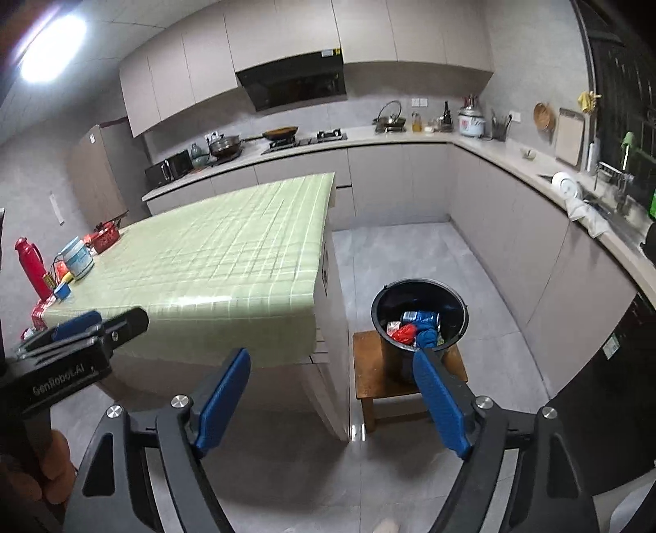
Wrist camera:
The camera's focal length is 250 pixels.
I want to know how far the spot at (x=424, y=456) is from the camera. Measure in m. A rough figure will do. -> The range from the camera to the spot at (x=424, y=456) is 0.83 metres.
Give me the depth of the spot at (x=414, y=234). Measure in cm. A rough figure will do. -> The spot at (x=414, y=234) appears at a camera distance of 209 centimetres.
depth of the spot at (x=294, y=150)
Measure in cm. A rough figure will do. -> The depth of the spot at (x=294, y=150) is 183 centimetres.
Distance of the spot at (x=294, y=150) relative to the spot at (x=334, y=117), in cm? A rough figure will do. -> The Euclidean distance from the spot at (x=334, y=117) to the spot at (x=294, y=150) measures 69 centimetres.
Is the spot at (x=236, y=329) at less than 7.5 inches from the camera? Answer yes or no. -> No
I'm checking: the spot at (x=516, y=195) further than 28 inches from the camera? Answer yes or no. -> Yes
